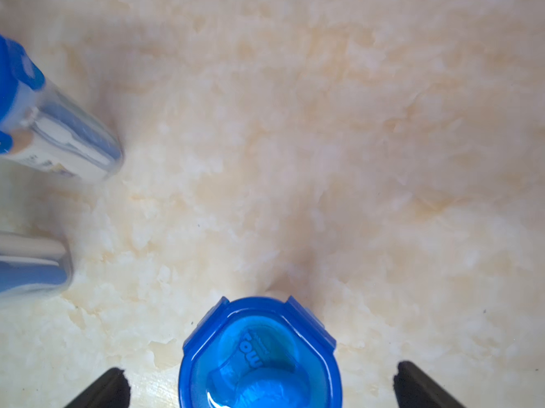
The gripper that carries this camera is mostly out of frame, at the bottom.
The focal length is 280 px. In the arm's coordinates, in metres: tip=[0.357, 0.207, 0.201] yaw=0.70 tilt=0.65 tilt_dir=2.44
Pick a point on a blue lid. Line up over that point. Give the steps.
Blue lid: at (258, 379)
Where the gripper would land: (275, 345)
Error right in the picture ≈ -0.009 m
Error up in the picture ≈ -0.015 m
Picture right, in the arm's axes = (cos(yaw), sin(yaw)) = (cos(0.70), sin(0.70)) = (0.765, 0.644)
Picture up, in the arm's axes = (-sin(yaw), cos(yaw)) = (-0.644, 0.765)
Move = error right × picture right + error up × picture up = -0.009 × (0.765, 0.644) + (-0.015) × (-0.644, 0.765) = (0.003, -0.017) m
New position = tip + move = (0.357, 0.207) + (0.003, -0.017) = (0.360, 0.190) m
Length of the move = √(0.003² + (-0.017)²) = 0.017 m
Already lined up (within 0.02 m)? 0.017 < 0.02, so yes
